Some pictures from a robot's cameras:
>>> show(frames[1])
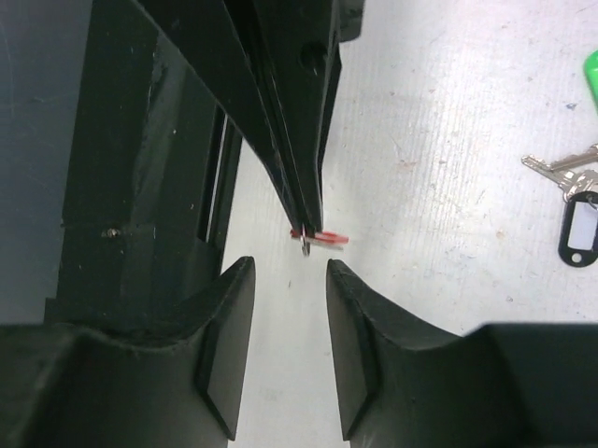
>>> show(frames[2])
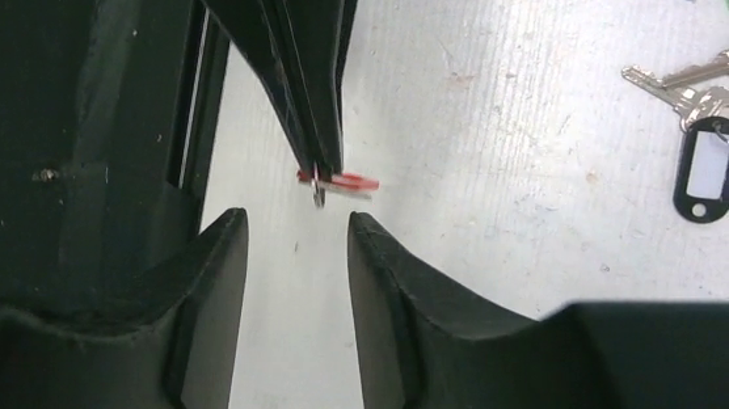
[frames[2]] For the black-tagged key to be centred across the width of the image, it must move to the left.
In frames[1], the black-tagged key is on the right.
